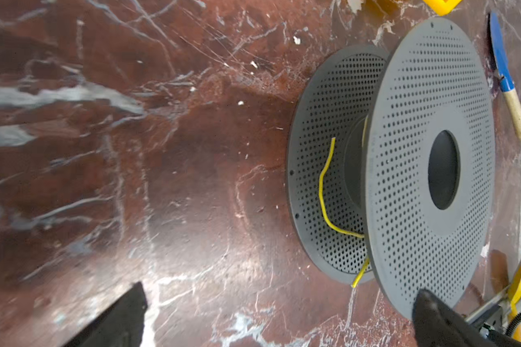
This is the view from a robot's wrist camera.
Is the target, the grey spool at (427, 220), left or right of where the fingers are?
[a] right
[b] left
a
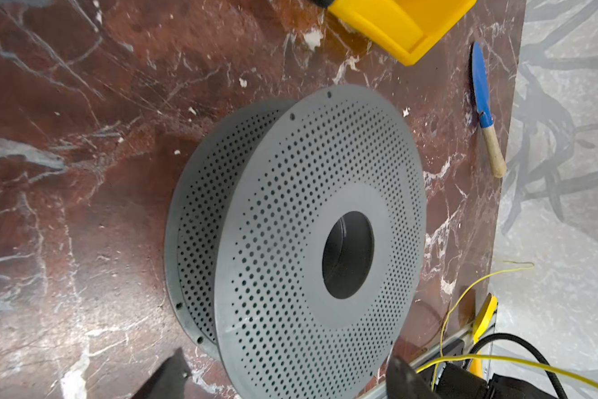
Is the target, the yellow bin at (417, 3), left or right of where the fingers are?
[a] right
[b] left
a
